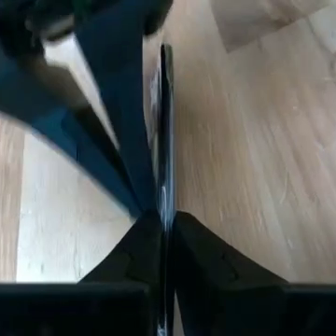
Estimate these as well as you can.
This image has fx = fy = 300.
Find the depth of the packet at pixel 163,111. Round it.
approximately 12 centimeters

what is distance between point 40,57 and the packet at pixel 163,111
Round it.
approximately 5 centimeters

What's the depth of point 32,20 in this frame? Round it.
approximately 9 centimeters

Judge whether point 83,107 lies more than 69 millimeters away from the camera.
yes

